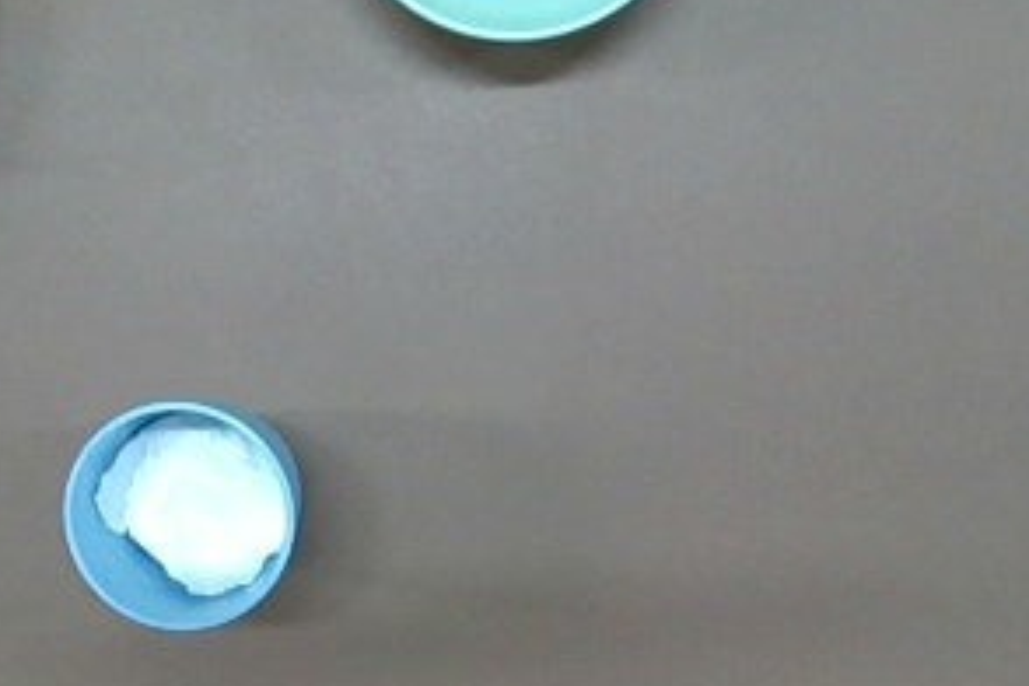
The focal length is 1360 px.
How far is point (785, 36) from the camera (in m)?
0.531
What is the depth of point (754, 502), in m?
0.557
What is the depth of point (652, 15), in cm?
53.1
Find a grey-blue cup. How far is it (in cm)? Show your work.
Position in the image: (117, 565)
Opposite edges: (182, 400), (182, 628)
Size in the image = 628 - 400 = 228 px
Actual size ≈ 8.5 cm
Depth = focal length × actual size / size in the image = 1360 × 8.5 / 228 = 50.7 cm
